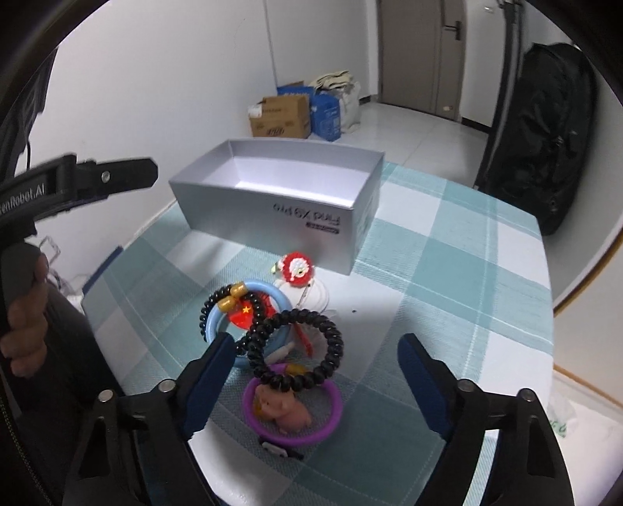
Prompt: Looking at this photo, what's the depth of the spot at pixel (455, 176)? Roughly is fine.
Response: about 1045 mm

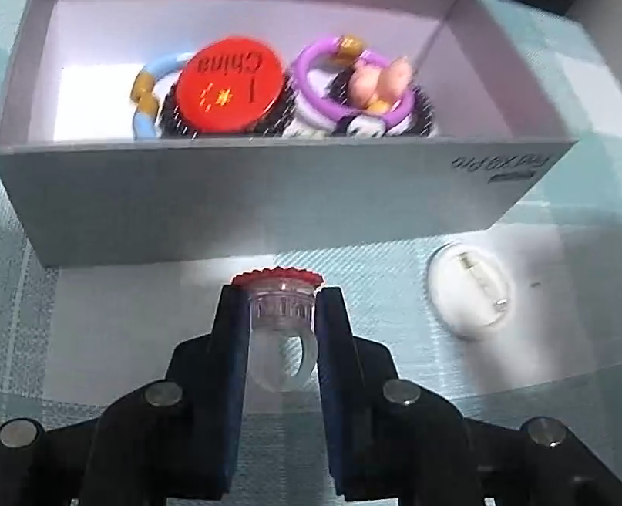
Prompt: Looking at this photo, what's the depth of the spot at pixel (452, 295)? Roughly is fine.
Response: about 177 mm

